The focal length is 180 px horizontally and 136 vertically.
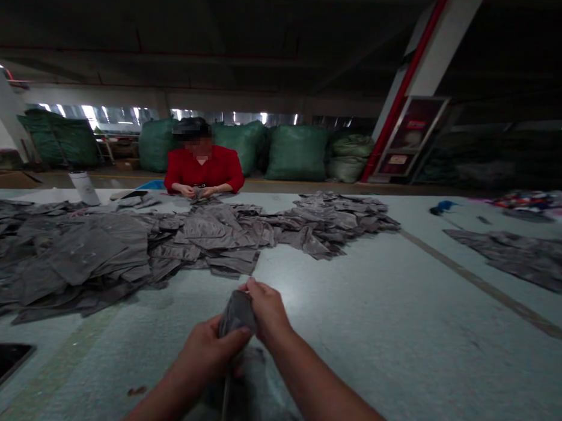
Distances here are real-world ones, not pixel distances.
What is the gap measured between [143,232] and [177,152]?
0.835 meters

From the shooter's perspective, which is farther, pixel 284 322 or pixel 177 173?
pixel 177 173

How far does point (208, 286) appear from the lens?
448 mm

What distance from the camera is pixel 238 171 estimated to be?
1.146 metres

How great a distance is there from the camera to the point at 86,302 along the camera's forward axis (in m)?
0.341

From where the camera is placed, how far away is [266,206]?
0.989 m

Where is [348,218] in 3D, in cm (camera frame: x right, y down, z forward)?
(26.2, 3.7, 79.4)

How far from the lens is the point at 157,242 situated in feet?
1.532

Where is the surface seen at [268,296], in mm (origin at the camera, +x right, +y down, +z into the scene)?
(-22, 190, 317)

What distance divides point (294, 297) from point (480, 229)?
1.074 metres

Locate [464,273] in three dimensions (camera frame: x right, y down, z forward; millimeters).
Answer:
(539, 248, 659)

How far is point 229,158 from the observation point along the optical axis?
3.672 feet

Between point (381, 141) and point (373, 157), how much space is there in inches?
18.89

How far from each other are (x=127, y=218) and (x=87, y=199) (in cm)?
64.8

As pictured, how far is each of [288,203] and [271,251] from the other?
552 mm

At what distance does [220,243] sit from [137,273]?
240 mm

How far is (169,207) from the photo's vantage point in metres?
0.836

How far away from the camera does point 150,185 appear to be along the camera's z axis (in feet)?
6.237

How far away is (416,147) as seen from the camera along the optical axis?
16.916ft
